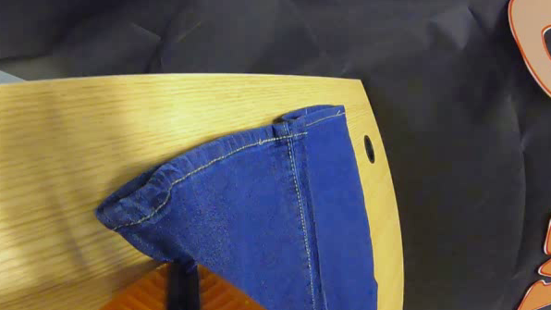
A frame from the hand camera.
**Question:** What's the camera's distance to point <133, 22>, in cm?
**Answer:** around 55.9 cm

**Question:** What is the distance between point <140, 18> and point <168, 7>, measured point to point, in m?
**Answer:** around 0.076 m

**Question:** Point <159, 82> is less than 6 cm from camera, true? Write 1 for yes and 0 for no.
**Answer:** 0

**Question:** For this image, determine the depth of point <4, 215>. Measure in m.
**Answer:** around 0.075 m

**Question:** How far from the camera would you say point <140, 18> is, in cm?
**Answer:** around 55.0 cm

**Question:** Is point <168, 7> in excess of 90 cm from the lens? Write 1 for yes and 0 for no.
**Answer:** 0

